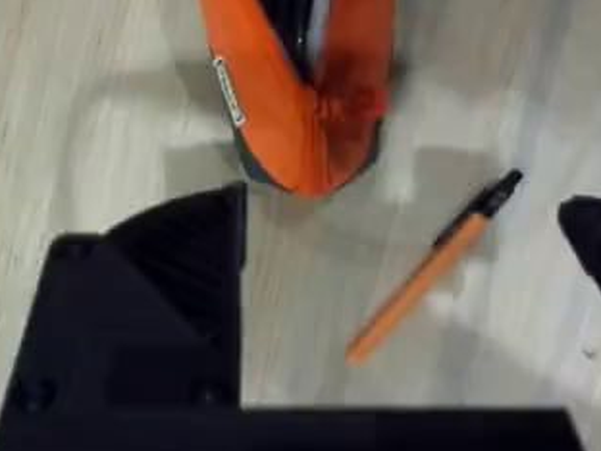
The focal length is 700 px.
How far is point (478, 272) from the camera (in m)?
0.412
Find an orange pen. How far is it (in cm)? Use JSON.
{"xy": [459, 234], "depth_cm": 40.3}
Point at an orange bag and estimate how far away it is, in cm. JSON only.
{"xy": [305, 118], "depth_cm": 32.3}
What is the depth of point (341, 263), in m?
0.414
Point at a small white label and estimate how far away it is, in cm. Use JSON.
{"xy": [220, 64], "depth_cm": 35.6}
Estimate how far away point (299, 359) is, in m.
0.416
